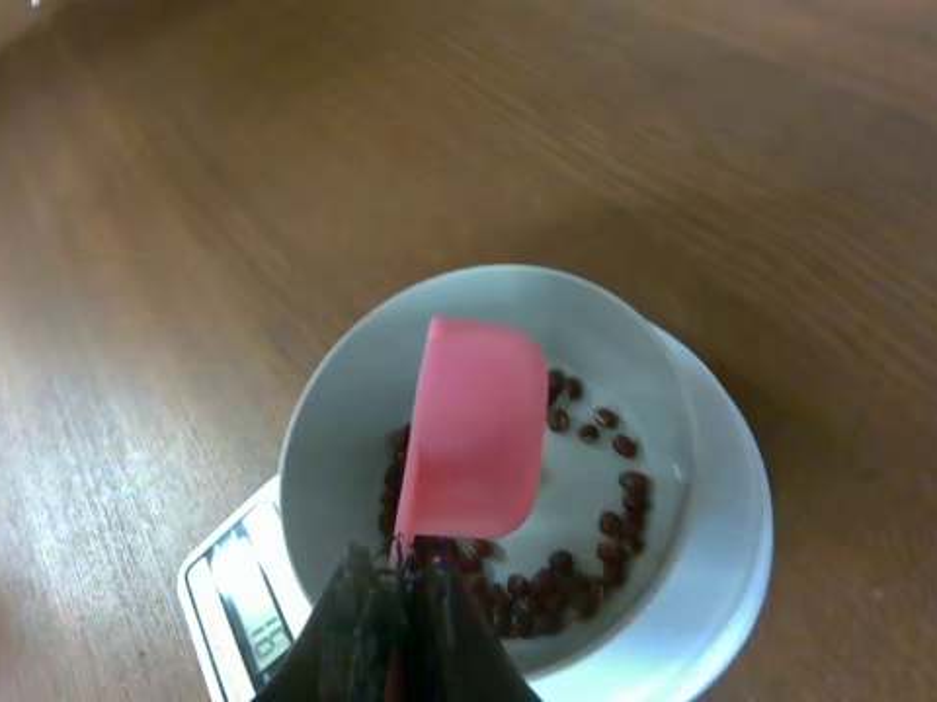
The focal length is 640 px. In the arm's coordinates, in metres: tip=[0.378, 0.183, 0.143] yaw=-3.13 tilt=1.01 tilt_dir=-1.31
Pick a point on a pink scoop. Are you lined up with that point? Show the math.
Pink scoop: pixel (479, 416)
Where the gripper would land, going straight down: (572, 665)
Gap right in the image ≈ 0.011 m (measured in the arm's xy plane; from this camera angle, the point appears left of the landing spot)
Gap up in the image ≈ 0.026 m
Image right, in the arm's axes = (cos(yaw), sin(yaw)) = (cos(-3.13), sin(-3.13)) = (-1.000, -0.012)
Image up, in the arm's axes = (-sin(yaw), cos(yaw)) = (0.012, -1.000)
Move = gap right × image right + gap up × image up = 0.011 × (-1.000, -0.012) + 0.026 × (0.012, -1.000) = (-0.011, -0.026) m
Goal = tip + move = (0.378, 0.183) + (-0.011, -0.026) = (0.367, 0.157) m
Length of the move = √((-0.011)² + (-0.026)²) = 0.028 m
Lined up (within 0.02 m)? 0.028 ≥ 0.02, so no
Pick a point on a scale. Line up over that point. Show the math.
Scale: pixel (674, 650)
Where the gripper would land, going straight down: (572, 665)
Gap right in the image ≈ 0.034 m
Gap up in the image ≈ 0.000 m
Image right, in the arm's axes = (cos(yaw), sin(yaw)) = (cos(-3.13), sin(-3.13)) = (-1.000, -0.012)
Image up, in the arm's axes = (-sin(yaw), cos(yaw)) = (0.012, -1.000)
Move = gap right × image right + gap up × image up = 0.034 × (-1.000, -0.012) + 0.000 × (0.012, -1.000) = (-0.034, 0.000) m
Goal = tip + move = (0.378, 0.183) + (-0.034, 0.000) = (0.344, 0.183) m
Length of the move = √((-0.034)² + 0.000²) = 0.034 m
Already lined up (within 0.02 m)? 0.034 ≥ 0.02, so no
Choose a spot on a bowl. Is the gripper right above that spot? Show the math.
Bowl: pixel (600, 342)
Where the gripper would land, going straight down: (572, 665)
Gap right in the image ≈ 0.029 m
Gap up in the image ≈ 0.085 m
Image right, in the arm's axes = (cos(yaw), sin(yaw)) = (cos(-3.13), sin(-3.13)) = (-1.000, -0.012)
Image up, in the arm's axes = (-sin(yaw), cos(yaw)) = (0.012, -1.000)
Move = gap right × image right + gap up × image up = 0.029 × (-1.000, -0.012) + 0.085 × (0.012, -1.000) = (-0.028, -0.085) m
Goal = tip + move = (0.378, 0.183) + (-0.028, -0.085) = (0.350, 0.098) m
Length of the move = √((-0.028)² + (-0.085)²) = 0.089 m
Lined up (within 0.02 m)? 0.089 ≥ 0.02, so no
